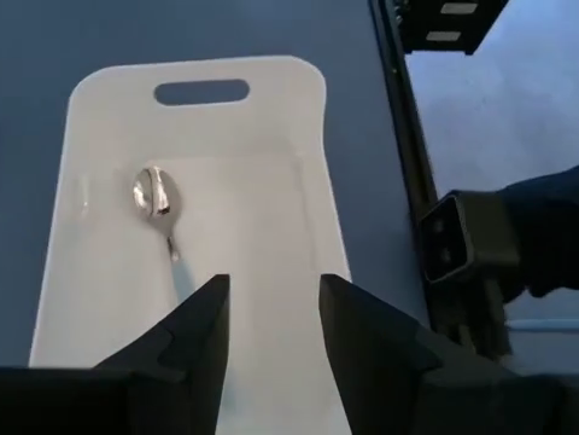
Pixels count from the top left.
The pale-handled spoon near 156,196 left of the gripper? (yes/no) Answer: Yes
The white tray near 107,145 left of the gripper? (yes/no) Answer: Yes
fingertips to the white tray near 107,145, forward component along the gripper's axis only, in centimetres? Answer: Estimated 15.4 centimetres.
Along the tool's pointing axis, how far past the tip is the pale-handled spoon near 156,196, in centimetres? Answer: Roughly 15.7 centimetres.
